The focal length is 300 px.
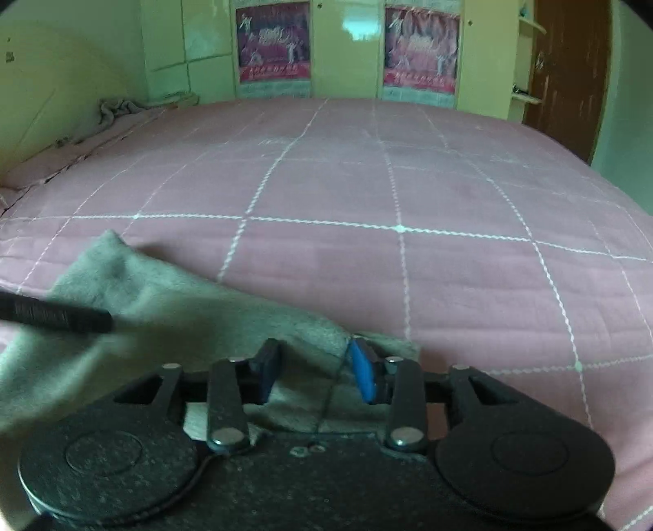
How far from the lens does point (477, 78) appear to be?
119.6 centimetres

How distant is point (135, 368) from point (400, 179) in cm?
34.4

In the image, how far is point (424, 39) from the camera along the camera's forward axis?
3.619 feet

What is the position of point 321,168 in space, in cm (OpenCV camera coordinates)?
(-0.2, -14.5, 38.2)

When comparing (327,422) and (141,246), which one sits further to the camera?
(141,246)

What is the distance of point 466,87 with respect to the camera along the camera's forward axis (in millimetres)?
1248

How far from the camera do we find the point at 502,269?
0.234m

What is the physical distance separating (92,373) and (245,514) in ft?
0.484

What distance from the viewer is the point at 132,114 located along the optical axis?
865 mm

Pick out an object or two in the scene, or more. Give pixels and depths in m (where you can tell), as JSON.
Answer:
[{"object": "pants", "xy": [155, 311], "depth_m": 0.160}, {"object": "crumpled cloth", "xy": [118, 108], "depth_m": 0.827}, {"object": "brown door", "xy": [567, 74]}, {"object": "pink bed", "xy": [408, 184], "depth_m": 0.346}]

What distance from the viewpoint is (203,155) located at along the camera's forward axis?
45.2 centimetres

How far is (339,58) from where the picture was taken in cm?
123.2

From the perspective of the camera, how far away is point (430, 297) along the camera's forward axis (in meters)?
0.213

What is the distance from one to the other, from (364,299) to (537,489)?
181 mm

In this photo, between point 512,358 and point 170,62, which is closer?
point 512,358

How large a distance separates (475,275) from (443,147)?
1.161 ft

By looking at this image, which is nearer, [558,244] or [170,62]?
[558,244]

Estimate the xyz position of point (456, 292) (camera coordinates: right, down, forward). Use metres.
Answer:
(0.102, 0.011, 0.216)
